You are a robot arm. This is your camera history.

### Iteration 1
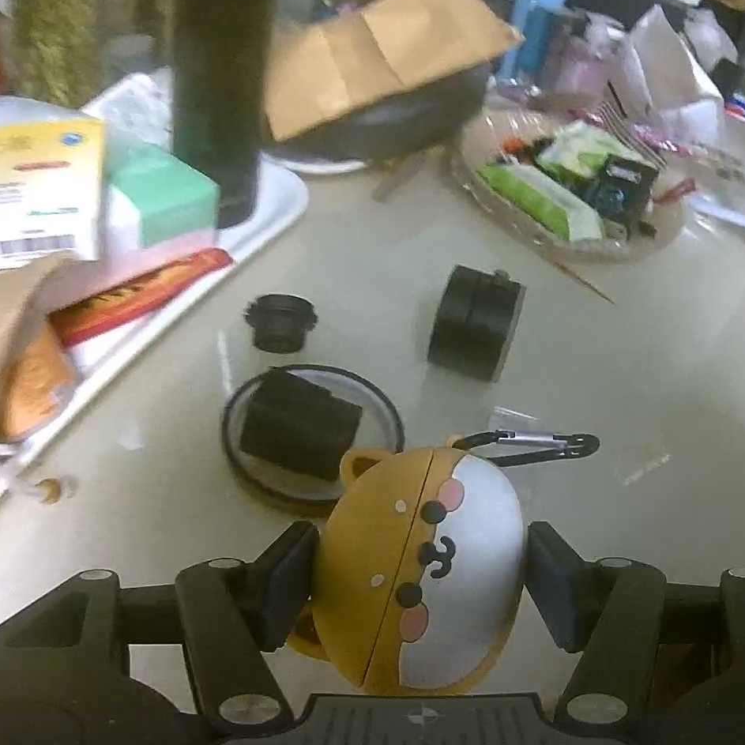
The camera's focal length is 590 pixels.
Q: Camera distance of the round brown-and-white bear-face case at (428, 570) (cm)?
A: 11.6 cm.
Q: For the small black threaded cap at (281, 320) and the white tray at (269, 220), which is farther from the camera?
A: The white tray.

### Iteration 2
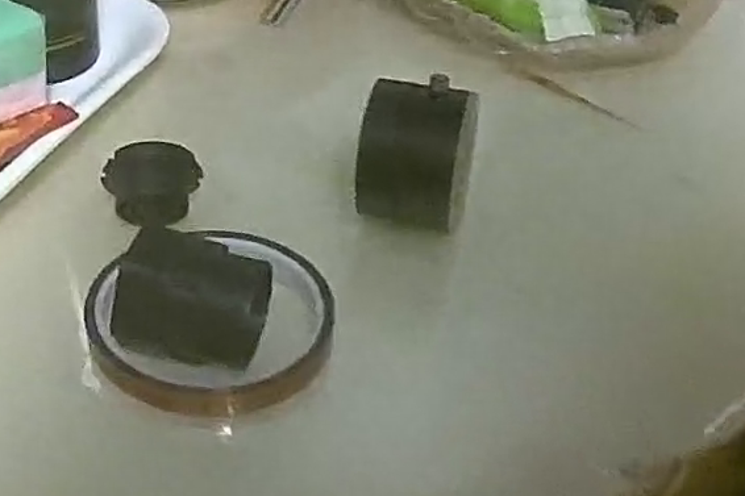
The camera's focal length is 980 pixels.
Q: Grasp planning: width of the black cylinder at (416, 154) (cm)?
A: 4.4 cm.
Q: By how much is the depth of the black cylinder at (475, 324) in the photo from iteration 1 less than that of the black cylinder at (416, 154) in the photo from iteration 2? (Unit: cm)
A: 6.4 cm.
